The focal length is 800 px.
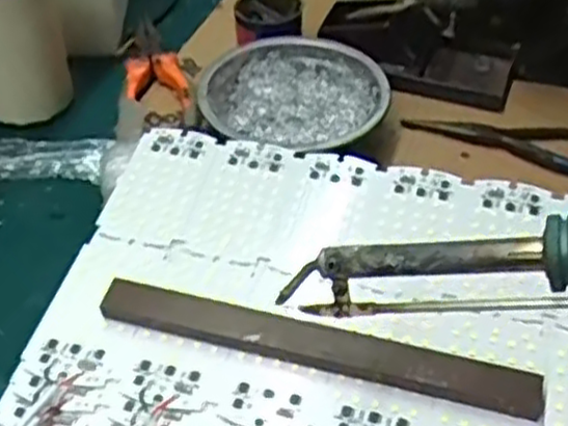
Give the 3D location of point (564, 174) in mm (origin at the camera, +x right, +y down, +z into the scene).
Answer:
(186, -26, 533)

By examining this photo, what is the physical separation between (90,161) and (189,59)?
0.132 m

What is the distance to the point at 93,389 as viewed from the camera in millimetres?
378

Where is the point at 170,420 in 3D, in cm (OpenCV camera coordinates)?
(-5.2, 9.6, 36.8)

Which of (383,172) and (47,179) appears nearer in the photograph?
(383,172)

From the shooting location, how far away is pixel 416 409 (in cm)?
36.8

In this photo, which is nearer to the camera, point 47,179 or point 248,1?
point 47,179

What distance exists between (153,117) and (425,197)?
0.218m

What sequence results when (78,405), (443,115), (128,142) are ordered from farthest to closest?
(443,115) → (128,142) → (78,405)

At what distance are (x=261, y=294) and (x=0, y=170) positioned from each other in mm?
227

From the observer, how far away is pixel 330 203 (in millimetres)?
450

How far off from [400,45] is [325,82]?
0.199ft

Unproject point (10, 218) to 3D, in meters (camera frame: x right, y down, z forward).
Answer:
(-0.175, 0.004, 0.508)

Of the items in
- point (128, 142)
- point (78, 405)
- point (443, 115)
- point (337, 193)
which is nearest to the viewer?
point (78, 405)

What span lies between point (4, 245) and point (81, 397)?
15.6 centimetres

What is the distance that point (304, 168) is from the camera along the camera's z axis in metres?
0.464

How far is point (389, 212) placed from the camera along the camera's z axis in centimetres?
44.5

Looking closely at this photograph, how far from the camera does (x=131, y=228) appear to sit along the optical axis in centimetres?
44.2

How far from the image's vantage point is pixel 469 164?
0.549 m

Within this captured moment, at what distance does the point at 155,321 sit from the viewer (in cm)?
39.7

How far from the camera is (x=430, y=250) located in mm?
296

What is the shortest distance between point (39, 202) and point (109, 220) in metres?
0.092

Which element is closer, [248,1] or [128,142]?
[128,142]
